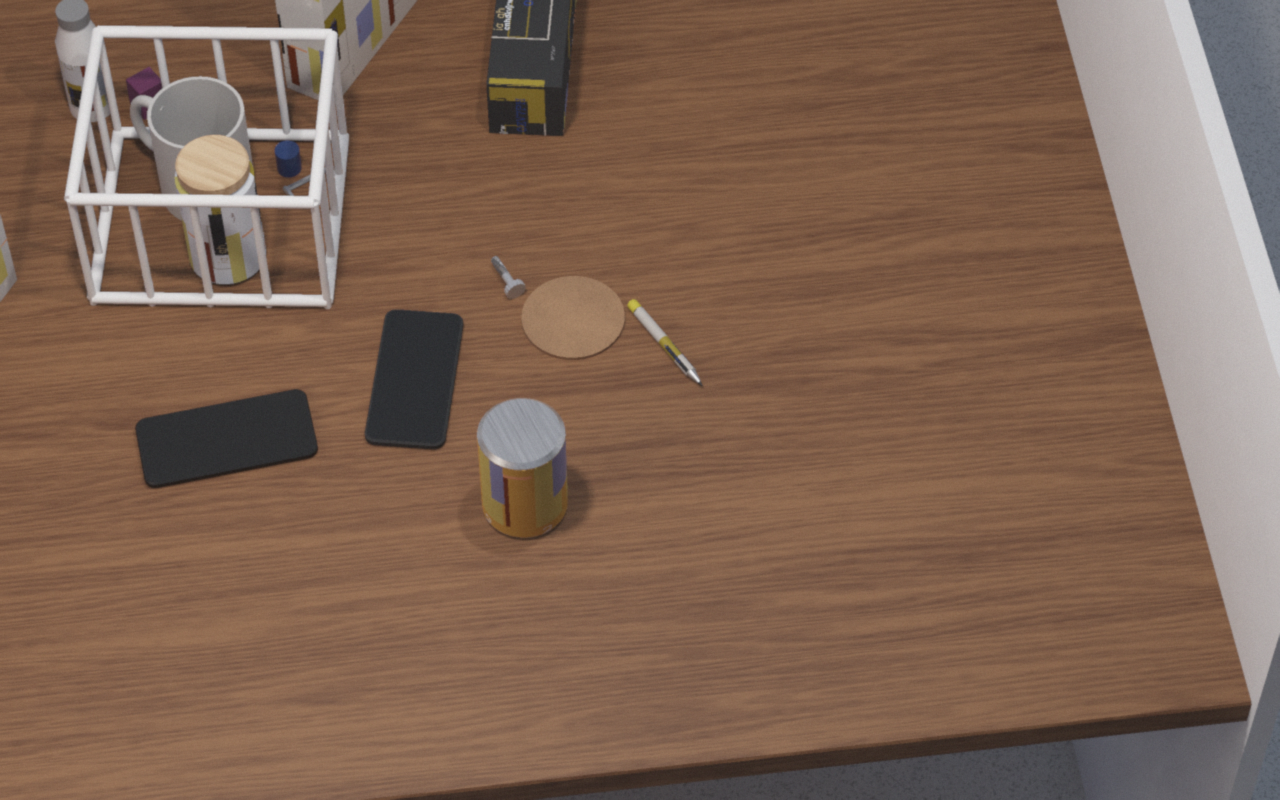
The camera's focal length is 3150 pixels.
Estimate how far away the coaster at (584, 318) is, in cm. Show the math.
Actual size ~ 9.2 cm
Endpoints: (522, 318), (624, 318)
Size in pixels = 624 - 522 = 102 px
Distance from the camera = focal length * actual size / size in pixels = 3150 * 9.2 / 102 = 284.1 cm
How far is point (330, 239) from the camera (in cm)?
285.2
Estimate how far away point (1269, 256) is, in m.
3.761
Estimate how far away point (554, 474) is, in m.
2.646
